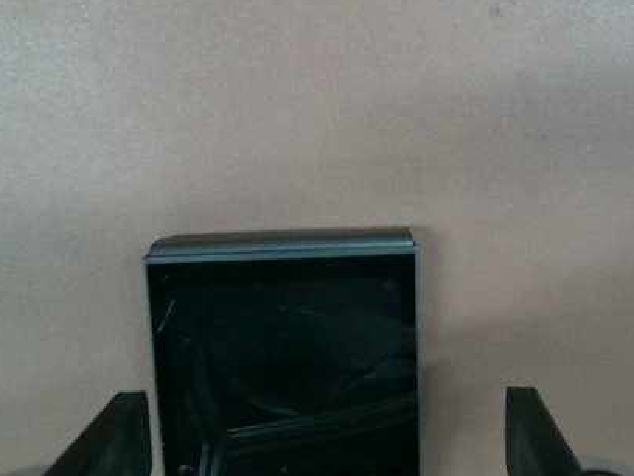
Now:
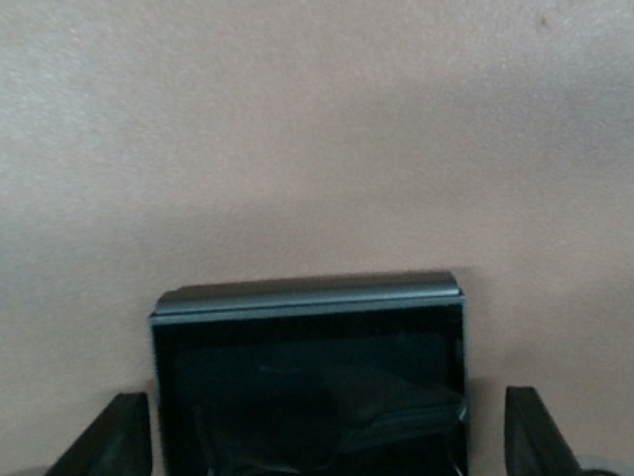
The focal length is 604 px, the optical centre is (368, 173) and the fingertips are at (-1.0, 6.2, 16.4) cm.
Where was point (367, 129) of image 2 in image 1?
[340, 101]
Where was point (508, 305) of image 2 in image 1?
[462, 261]
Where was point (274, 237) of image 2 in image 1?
[256, 193]
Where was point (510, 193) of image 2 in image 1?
[465, 161]
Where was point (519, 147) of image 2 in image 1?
[474, 120]
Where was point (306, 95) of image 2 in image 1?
[287, 69]
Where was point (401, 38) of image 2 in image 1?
[372, 21]
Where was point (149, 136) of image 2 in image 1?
[149, 101]
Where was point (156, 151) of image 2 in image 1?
[154, 115]
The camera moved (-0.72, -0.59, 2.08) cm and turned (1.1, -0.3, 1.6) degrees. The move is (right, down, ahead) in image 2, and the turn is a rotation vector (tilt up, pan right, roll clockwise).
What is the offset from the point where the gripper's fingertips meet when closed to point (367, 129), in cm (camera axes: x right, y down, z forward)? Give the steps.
Same point in image 1: (340, 101)
Lens distortion: small
Corrected for the turn = (340, 101) rotated by (-1.1, 0.3, -1.6) degrees = (341, 114)
Parallax in x = 341 − 367 = -26 px
Pixels from centre = 341 − 368 = -27 px
Depth = (focal length × move right − pixels from centre × move ahead) / parallax = (604 × (-0.72) − (-27) × 2.08) / (-26) = (-434.88 − (-56.16)) / (-26) = -378.72 / (-26) = 14.6 cm
Right of the camera = (x − centre x) × depth / focal length = (367 − 368) × 14.6 / 604 = 0.0 cm
Down from the camera = (y − centre y) × depth / focal length = (129 − 173) × 14.6 / 604 = -1.1 cm
From the fingertips = (right, down, depth) − fingertips = (0.0, -1.1, 14.6) − (-1.0, 6.2, 16.4) = (1.0, -7.3, -1.8) cm
Would the fingertips close on that exact spot? no
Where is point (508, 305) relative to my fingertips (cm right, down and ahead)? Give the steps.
Same point in image 1: (462, 261)
Lens distortion: small
Corrected for the turn = (462, 261) rotated by (-1.1, 0.3, -1.6) degrees = (468, 270)
Parallax in x = 468 − 508 = -40 px
Pixels from centre = 468 − 368 = 100 px
Depth = (focal length × move right − pixels from centre × move ahead) / parallax = (604 × (-0.72) − 100 × 2.08) / (-40) = (-434.88 − 208) / (-40) = -642.88 / (-40) = 16.1 cm
Right of the camera = (x − centre x) × depth / focal length = (508 − 368) × 16.1 / 604 = 3.7 cm
Down from the camera = (y − centre y) × depth / focal length = (305 − 173) × 16.1 / 604 = 3.5 cm
From the fingertips = (right, down, depth) − fingertips = (3.7, 3.5, 16.1) − (-1.0, 6.2, 16.4) = (4.7, -2.7, -0.3) cm
Would the fingertips close on that exact spot? no
